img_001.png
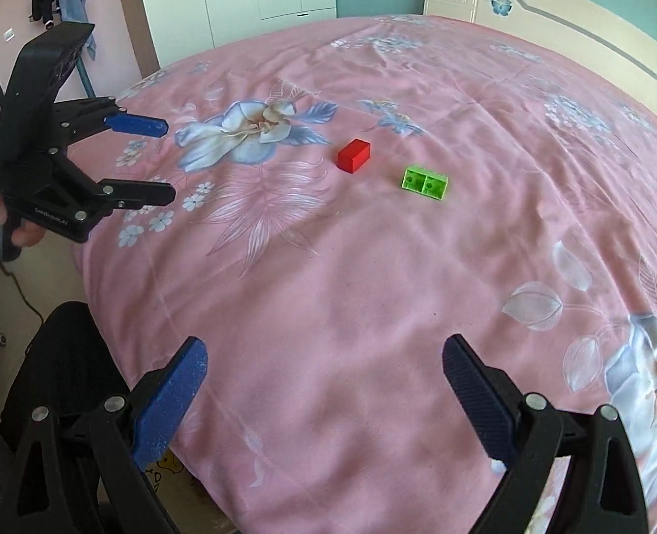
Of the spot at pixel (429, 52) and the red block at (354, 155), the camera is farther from the spot at pixel (429, 52).
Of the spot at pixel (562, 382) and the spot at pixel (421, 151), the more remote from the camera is the spot at pixel (421, 151).
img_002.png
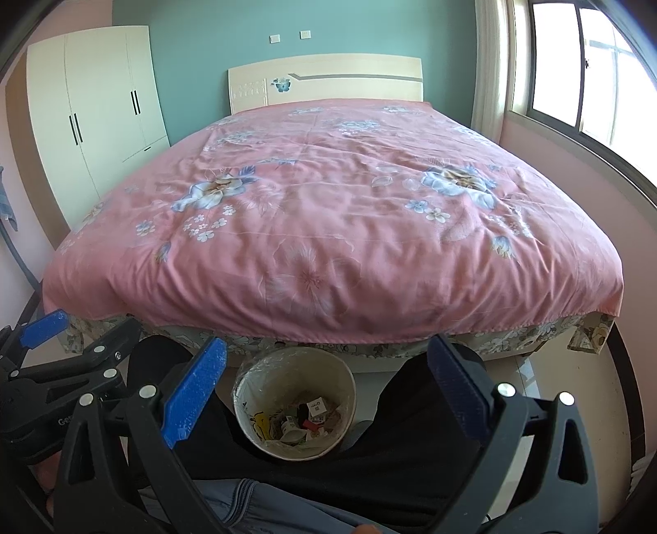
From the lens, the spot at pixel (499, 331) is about 393 mm away.
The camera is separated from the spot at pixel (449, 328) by 378 mm.
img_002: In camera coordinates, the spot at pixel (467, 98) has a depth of 1719 mm.
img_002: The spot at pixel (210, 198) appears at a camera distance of 525 mm.
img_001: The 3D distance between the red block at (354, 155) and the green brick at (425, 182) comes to 81 mm.
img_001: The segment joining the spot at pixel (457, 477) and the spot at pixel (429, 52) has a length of 949 mm.
